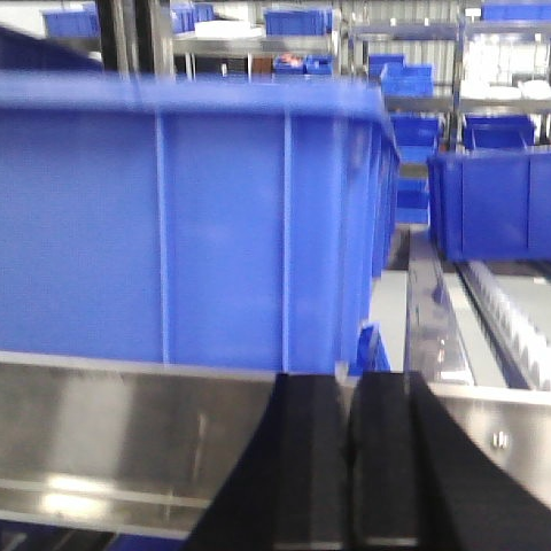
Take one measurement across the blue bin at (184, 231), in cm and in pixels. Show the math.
Real size ≈ 14.8 cm
Edge pixels: (182, 363), (187, 83)
Apparent size = √((187 - 182)² + (363 - 83)²) = 280 px
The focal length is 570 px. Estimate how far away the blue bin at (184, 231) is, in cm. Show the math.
Depth = focal length × real size / apparent size = 570 × 14.8 / 280 = 30.1 cm
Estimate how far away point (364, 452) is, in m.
0.089
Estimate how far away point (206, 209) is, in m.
0.294
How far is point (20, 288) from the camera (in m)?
0.312
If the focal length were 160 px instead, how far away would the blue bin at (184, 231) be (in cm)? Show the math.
Depth = focal length × real size / apparent size = 160 × 14.8 / 280 = 8.5 cm
